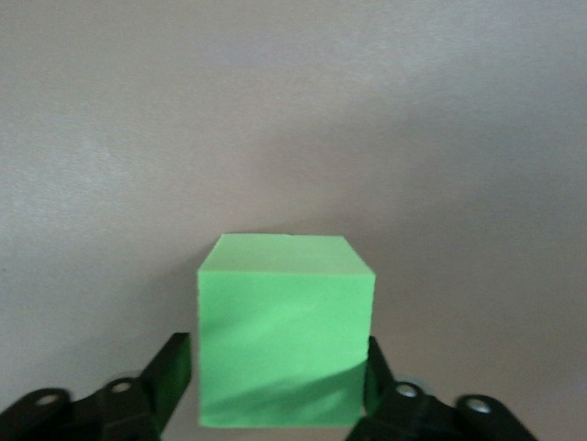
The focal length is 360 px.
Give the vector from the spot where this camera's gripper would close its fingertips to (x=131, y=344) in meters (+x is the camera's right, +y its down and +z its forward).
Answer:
(-0.074, -0.001, 0.017)

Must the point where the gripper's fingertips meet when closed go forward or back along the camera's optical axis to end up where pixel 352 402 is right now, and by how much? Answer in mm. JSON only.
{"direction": "back", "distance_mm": 35}

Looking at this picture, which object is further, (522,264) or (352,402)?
(522,264)

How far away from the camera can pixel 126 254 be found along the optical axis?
17.2 centimetres

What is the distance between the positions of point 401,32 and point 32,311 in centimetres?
22.3

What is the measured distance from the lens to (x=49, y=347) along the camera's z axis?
0.178 metres

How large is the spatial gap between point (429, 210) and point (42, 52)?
0.193m

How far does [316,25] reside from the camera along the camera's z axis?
0.160m

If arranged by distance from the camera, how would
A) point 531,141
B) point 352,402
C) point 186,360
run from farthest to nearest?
point 531,141 → point 186,360 → point 352,402

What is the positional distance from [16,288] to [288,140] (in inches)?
5.93

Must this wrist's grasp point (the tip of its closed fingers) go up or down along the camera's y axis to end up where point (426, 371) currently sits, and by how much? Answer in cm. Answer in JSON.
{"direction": "down", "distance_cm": 1.9}

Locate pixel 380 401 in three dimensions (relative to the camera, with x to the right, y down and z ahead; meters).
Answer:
(0.025, 0.054, 0.107)

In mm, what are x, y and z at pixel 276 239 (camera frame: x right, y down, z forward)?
(-9, 7, 167)

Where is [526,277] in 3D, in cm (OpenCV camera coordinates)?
(12.4, 2.9, 19.0)

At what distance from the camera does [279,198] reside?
173 mm

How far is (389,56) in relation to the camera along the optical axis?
165 mm

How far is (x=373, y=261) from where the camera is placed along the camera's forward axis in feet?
0.597

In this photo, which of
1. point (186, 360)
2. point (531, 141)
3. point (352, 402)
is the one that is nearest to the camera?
point (352, 402)

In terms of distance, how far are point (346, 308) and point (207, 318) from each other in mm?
48

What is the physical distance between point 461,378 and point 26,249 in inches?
9.32

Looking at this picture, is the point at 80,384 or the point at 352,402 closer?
the point at 352,402

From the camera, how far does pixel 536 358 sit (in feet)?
0.656

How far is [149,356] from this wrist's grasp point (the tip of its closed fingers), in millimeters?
69

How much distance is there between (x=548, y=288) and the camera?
0.631 ft

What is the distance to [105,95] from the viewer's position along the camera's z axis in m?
0.159

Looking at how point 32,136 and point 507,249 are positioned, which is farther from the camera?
point 507,249

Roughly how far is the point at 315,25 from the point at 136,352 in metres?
0.182
